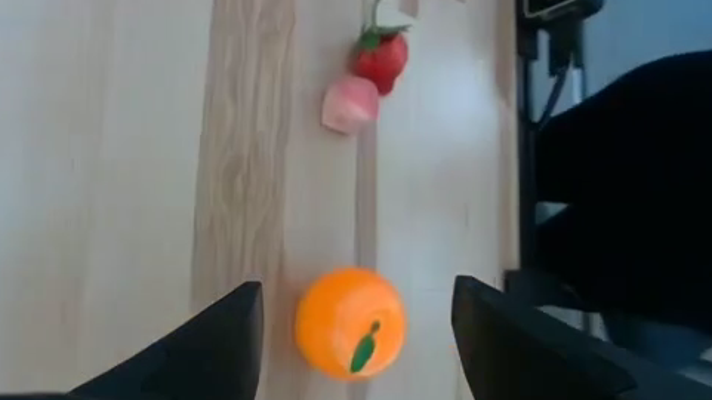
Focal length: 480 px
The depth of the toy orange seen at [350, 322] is 20.8cm.
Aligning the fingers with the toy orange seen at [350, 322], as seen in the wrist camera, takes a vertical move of 5.9cm down.
